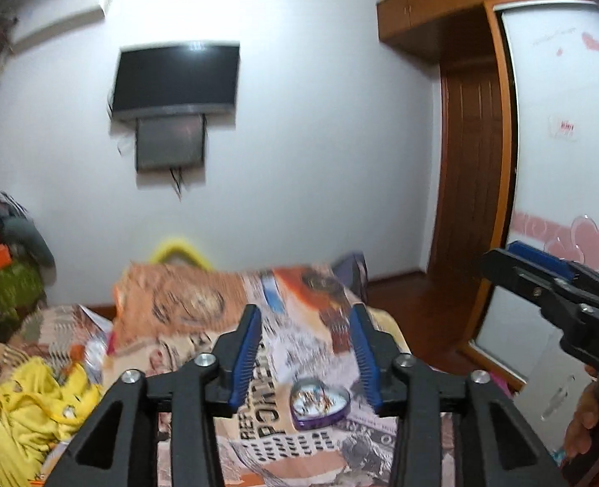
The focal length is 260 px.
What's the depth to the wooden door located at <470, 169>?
The wooden door located at <470, 169> sits about 1.664 meters away.

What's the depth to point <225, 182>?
Point <225, 182> sits about 1.435 meters away.

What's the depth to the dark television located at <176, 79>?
The dark television located at <176, 79> sits about 1.085 meters away.

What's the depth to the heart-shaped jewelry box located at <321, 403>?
The heart-shaped jewelry box located at <321, 403> sits about 0.362 meters away.

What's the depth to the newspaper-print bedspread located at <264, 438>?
The newspaper-print bedspread located at <264, 438> sits about 0.303 meters away.

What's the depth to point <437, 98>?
Point <437, 98> sits about 1.816 meters away.

